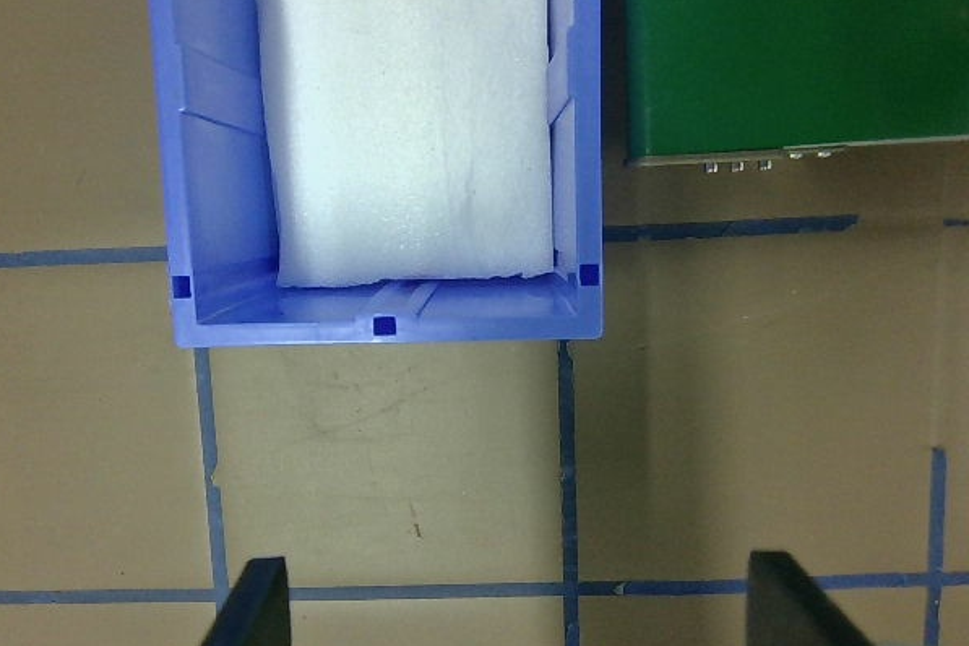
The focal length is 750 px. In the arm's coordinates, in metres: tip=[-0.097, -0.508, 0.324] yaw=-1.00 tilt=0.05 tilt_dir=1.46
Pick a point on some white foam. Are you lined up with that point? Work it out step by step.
White foam: at (404, 18)
Spot straight below the gripper: (497, 351)
Error right in the picture ≈ -0.051 m
Error up in the picture ≈ 0.200 m
Picture right, in the arm's axes = (cos(yaw), sin(yaw)) = (cos(-1.00), sin(-1.00)) = (0.540, -0.841)
Picture up, in the arm's axes = (-sin(yaw), cos(yaw)) = (0.841, 0.540)
Move = error right × picture right + error up × picture up = -0.051 × (0.540, -0.841) + 0.200 × (0.841, 0.540) = (0.141, 0.151) m
Target = tip + move = (-0.097, -0.508) + (0.141, 0.151) = (0.044, -0.357) m
Length of the move = √(0.141² + 0.151²) = 0.207 m
Lined up (within 0.02 m)? 0.207 ≥ 0.02, so no
